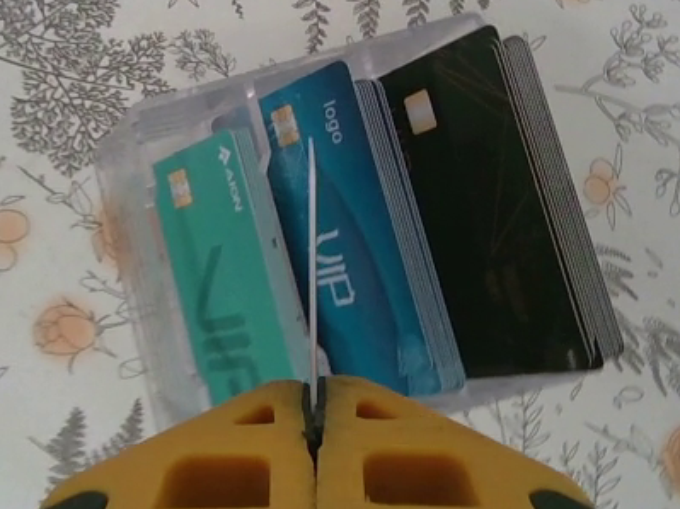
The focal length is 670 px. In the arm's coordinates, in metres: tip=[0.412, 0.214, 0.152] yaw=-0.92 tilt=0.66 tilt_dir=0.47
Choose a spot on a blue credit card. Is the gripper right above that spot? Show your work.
Blue credit card: pixel (368, 320)
Going straight down, the gripper lands at: (268, 359)
Error right in the picture ≈ 0.028 m
Error up in the picture ≈ 0.010 m
Picture right, in the arm's axes = (cos(yaw), sin(yaw)) = (cos(-0.92), sin(-0.92)) = (0.606, -0.796)
Picture up, in the arm's axes = (-sin(yaw), cos(yaw)) = (0.796, 0.606)
Move = error right × picture right + error up × picture up = 0.028 × (0.606, -0.796) + 0.010 × (0.796, 0.606) = (0.025, -0.016) m
Target = tip + move = (0.412, 0.214) + (0.025, -0.016) = (0.437, 0.198) m
Distance to move = √(0.025² + (-0.016)²) = 0.030 m
Lined up (within 0.02 m)? 0.030 ≥ 0.02, so no
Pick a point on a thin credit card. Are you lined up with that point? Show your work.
Thin credit card: pixel (232, 308)
Going straight down, the gripper lands at: (268, 359)
Error right in the picture ≈ -0.009 m
Error up in the picture ≈ 0.013 m
Picture right, in the arm's axes = (cos(yaw), sin(yaw)) = (cos(-0.92), sin(-0.92)) = (0.606, -0.796)
Picture up, in the arm's axes = (-sin(yaw), cos(yaw)) = (0.796, 0.606)
Move = error right × picture right + error up × picture up = -0.009 × (0.606, -0.796) + 0.013 × (0.796, 0.606) = (0.005, 0.015) m
Target = tip + move = (0.412, 0.214) + (0.005, 0.015) = (0.417, 0.229) m
Distance to move = √(0.005² + 0.015²) = 0.016 m
Lined up (within 0.02 m)? 0.016 < 0.02, so yes
